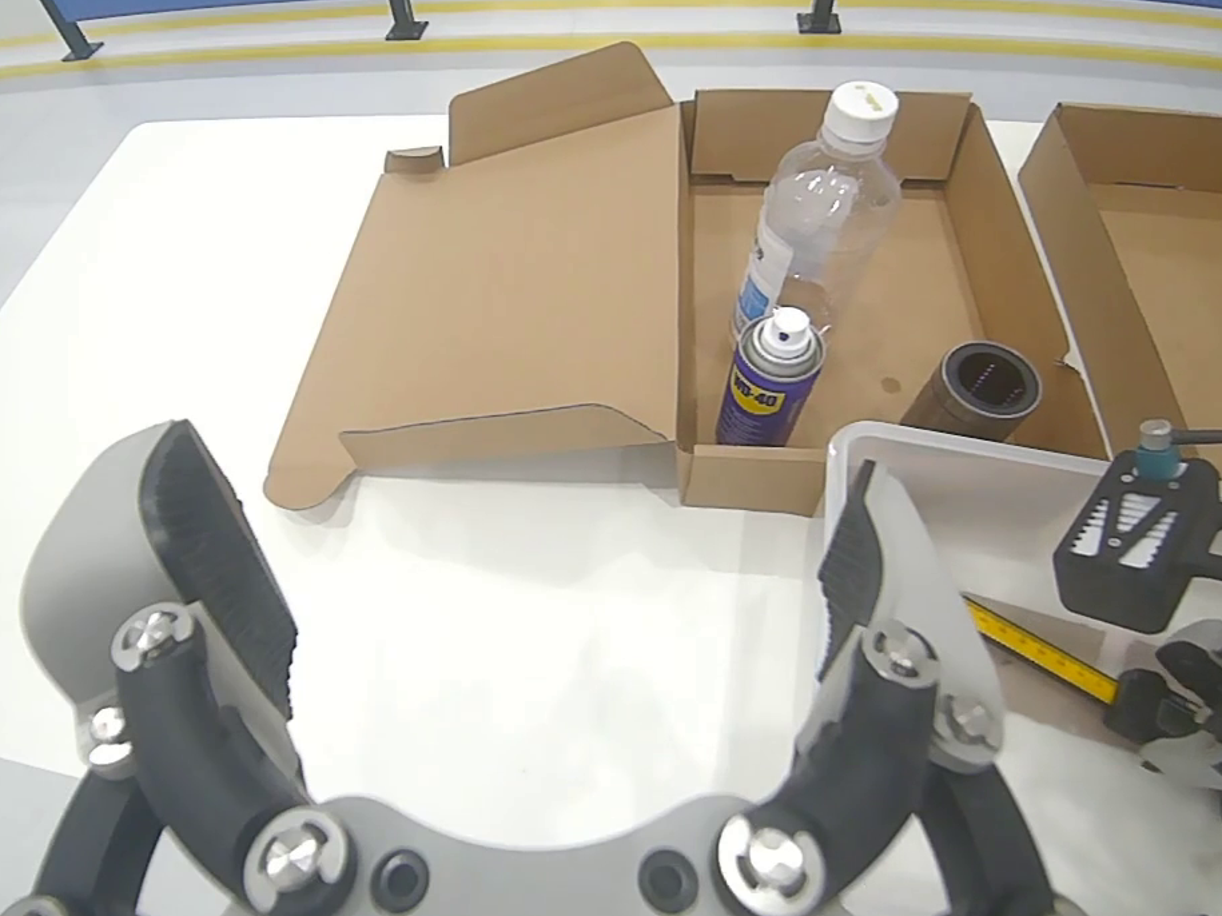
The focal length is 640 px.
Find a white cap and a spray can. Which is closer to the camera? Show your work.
White cap: at (863, 110), depth: about 28.0 cm
Spray can: at (780, 355), depth: about 31.5 cm
Depths: 28.0 < 31.5
Answer: white cap
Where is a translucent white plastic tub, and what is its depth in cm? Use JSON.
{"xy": [1095, 835], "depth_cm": 27.9}
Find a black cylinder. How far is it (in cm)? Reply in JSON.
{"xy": [982, 389], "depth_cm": 34.7}
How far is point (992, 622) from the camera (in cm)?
32.1
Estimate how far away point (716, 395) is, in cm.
42.3
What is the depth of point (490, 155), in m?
0.550
